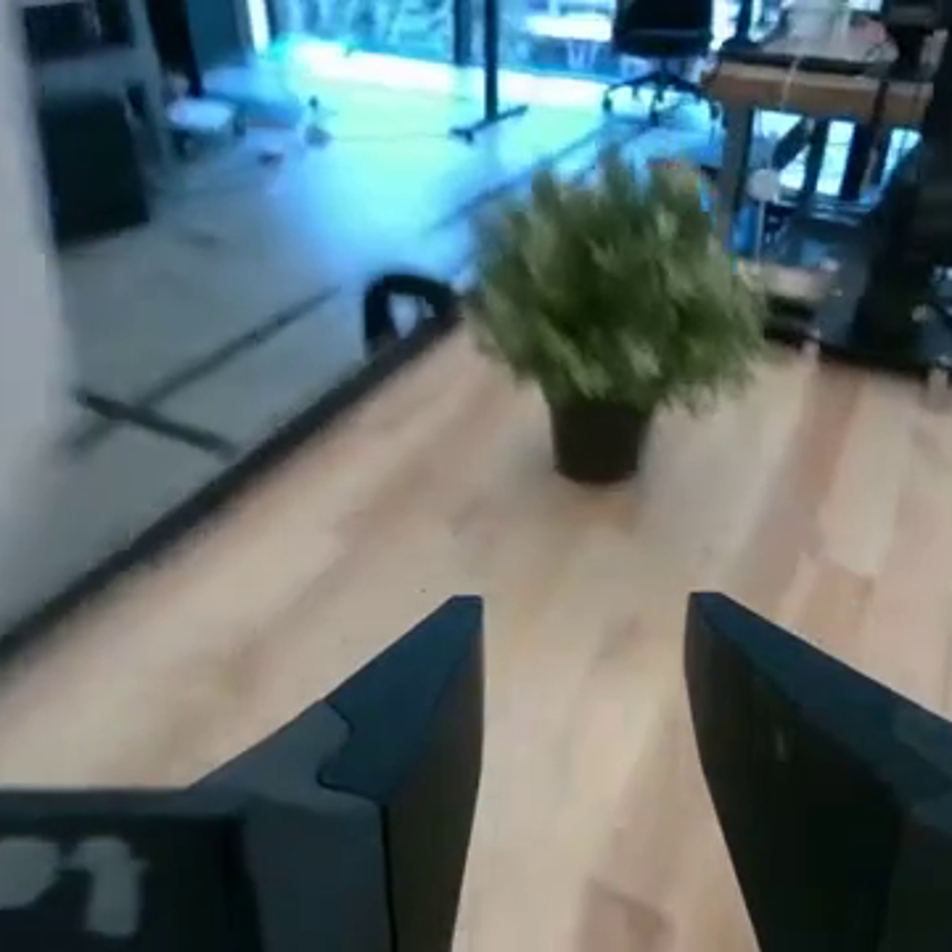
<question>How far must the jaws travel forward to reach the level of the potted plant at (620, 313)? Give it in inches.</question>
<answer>Still 15.5 inches.</answer>
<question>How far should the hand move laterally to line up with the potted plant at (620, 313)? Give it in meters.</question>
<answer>Approximately 0.047 meters to the right.</answer>
